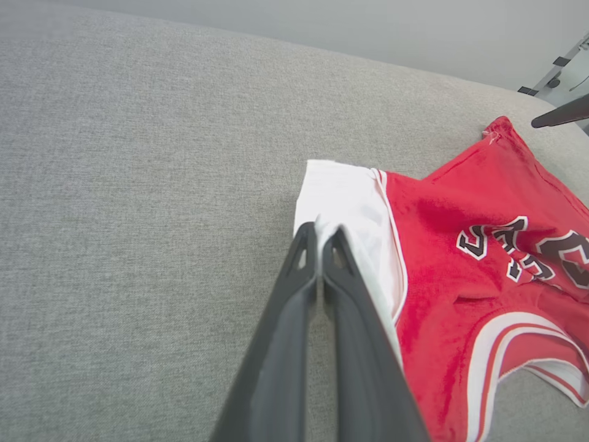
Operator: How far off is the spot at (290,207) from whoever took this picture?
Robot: 22.4 cm
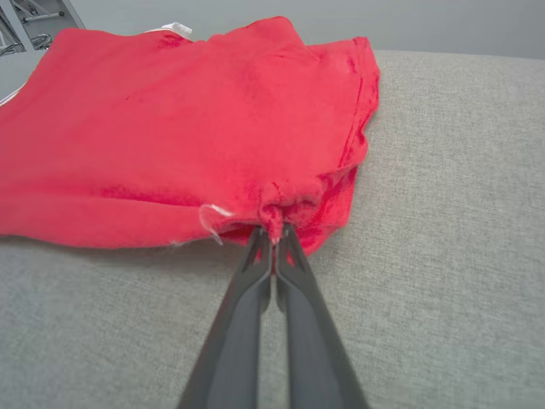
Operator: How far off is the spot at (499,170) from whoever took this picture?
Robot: 18.0 cm
